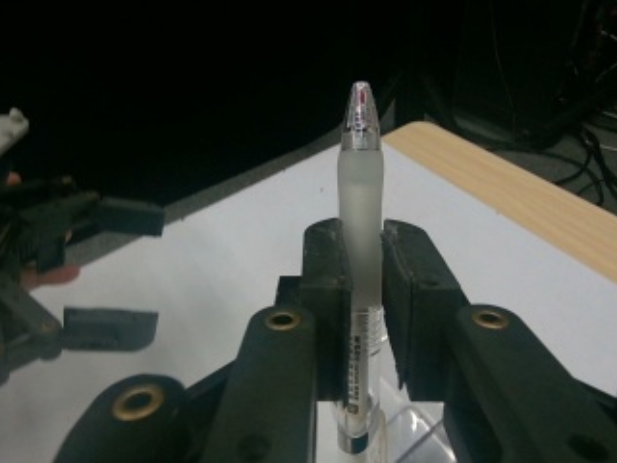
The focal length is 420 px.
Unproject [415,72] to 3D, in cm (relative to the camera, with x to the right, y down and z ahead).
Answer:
(35.1, -51.9, 135.1)

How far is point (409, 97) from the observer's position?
55.22 inches

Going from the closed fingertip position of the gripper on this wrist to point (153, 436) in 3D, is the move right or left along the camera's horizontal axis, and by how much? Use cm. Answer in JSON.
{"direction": "left", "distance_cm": 3.2}

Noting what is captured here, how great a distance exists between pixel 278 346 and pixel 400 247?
37 millimetres

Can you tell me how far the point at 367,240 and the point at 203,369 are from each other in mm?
255

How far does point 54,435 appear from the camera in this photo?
289 millimetres

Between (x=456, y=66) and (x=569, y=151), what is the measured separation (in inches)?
19.53

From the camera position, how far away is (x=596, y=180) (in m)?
1.296

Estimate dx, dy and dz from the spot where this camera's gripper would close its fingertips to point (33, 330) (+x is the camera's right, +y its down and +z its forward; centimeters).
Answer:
(-13.3, 3.7, 7.5)

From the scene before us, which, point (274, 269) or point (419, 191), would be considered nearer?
point (274, 269)

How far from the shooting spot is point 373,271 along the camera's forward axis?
0.318 ft

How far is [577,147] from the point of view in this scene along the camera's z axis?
4.691ft

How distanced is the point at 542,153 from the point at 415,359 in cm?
160.4

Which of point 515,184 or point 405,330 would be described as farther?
point 515,184

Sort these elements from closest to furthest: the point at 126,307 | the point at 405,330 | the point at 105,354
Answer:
the point at 405,330, the point at 105,354, the point at 126,307

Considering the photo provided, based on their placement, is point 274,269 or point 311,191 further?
point 311,191

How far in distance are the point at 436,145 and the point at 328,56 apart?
27.45 inches

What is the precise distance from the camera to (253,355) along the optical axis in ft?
0.203

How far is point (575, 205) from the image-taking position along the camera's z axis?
0.404 meters

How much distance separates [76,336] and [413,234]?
0.576ft

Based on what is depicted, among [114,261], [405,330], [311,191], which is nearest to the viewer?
[405,330]

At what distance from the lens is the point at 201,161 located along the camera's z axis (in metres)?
0.981

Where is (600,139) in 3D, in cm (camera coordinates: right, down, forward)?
(104.1, -32.6, 144.0)

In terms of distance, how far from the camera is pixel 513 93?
1.360 metres

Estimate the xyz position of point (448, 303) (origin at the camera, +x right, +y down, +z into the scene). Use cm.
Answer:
(2.5, 1.3, 7.4)

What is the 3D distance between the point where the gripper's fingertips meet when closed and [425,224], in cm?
29.2

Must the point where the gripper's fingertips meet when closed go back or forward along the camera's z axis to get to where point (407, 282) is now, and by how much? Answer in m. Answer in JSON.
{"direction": "back", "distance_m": 0.035}
